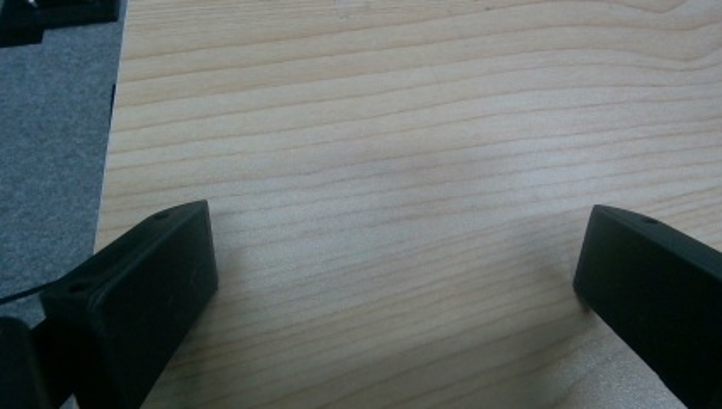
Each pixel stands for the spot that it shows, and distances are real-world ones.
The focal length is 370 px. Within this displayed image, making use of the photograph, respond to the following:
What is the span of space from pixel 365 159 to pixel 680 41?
0.426 ft

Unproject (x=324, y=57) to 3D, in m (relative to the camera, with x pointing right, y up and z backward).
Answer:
(-0.014, 0.055, -0.137)

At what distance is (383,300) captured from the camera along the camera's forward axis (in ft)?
0.333

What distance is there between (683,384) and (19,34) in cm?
151.3

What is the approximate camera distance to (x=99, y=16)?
1.074 m

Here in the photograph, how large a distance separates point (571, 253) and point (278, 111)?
0.336ft

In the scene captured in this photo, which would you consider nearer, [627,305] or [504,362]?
[627,305]

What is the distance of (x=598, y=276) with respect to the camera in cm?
8.0

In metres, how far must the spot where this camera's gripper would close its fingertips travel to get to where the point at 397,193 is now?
0.011

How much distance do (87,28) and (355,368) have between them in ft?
4.459

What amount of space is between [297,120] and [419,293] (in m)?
0.069

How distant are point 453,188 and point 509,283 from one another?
32 millimetres

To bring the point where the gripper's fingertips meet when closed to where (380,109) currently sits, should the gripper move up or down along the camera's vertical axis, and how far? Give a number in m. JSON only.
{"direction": "up", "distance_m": 0.040}

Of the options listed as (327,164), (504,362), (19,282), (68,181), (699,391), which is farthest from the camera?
(68,181)

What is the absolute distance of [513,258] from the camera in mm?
106

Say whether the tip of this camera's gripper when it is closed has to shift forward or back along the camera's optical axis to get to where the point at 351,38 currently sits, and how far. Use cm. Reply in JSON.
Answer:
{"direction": "forward", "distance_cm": 2.7}

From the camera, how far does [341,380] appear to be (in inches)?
3.68

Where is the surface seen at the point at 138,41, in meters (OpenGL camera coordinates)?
(-0.086, 0.063, -0.142)

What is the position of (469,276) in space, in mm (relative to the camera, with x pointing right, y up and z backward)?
(30, -20, -104)

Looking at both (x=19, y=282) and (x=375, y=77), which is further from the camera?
(x=19, y=282)

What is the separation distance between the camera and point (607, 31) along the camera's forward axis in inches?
5.53

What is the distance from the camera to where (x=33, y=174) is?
2.854ft

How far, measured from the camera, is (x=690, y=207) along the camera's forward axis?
0.360ft

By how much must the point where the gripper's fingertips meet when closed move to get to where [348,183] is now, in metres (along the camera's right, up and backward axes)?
(-0.014, 0.014, -0.002)

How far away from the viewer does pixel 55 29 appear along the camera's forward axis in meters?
1.056

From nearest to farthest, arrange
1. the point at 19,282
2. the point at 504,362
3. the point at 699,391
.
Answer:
the point at 699,391, the point at 504,362, the point at 19,282

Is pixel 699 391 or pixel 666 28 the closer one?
pixel 699 391
